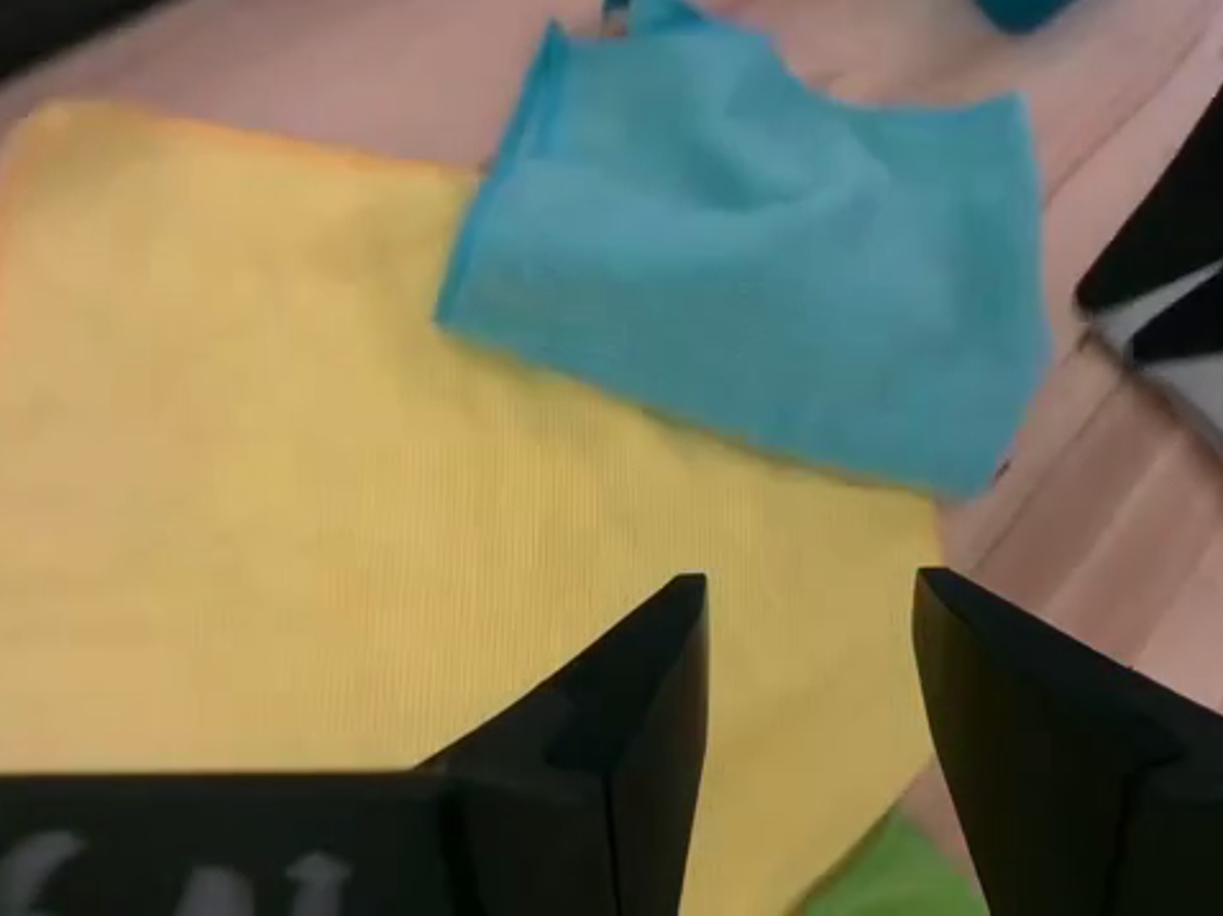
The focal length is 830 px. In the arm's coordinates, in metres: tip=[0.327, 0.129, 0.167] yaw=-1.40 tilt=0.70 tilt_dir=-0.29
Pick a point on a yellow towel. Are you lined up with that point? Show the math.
Yellow towel: at (305, 520)
Going straight down, the gripper lands at: (581, 657)
Gap right in the image ≈ -0.084 m
Gap up in the image ≈ 0.039 m
Image right, in the arm's axes = (cos(yaw), sin(yaw)) = (cos(-1.40), sin(-1.40)) = (0.170, -0.985)
Image up, in the arm's axes = (-sin(yaw), cos(yaw)) = (0.985, 0.170)
Move = gap right × image right + gap up × image up = -0.084 × (0.170, -0.985) + 0.039 × (0.985, 0.170) = (0.024, 0.089) m
New position = tip + move = (0.327, 0.129) + (0.024, 0.089) = (0.351, 0.218) m
Distance to move = √(0.024² + 0.089²) = 0.092 m
Lined up (within 0.02 m)? 0.092 ≥ 0.02, so no
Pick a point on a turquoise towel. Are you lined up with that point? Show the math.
Turquoise towel: at (750, 249)
Going straight down, the gripper lands at: (581, 657)
Gap right in the image ≈ 0.038 m
Gap up in the image ≈ 0.122 m
Image right, in the arm's axes = (cos(yaw), sin(yaw)) = (cos(-1.40), sin(-1.40)) = (0.170, -0.985)
Image up, in the arm's axes = (-sin(yaw), cos(yaw)) = (0.985, 0.170)
Move = gap right × image right + gap up × image up = 0.038 × (0.170, -0.985) + 0.122 × (0.985, 0.170) = (0.127, -0.017) m
New position = tip + move = (0.327, 0.129) + (0.127, -0.017) = (0.454, 0.112) m
Distance to move = √(0.127² + (-0.017)²) = 0.128 m
Lined up (within 0.02 m)? 0.128 ≥ 0.02, so no
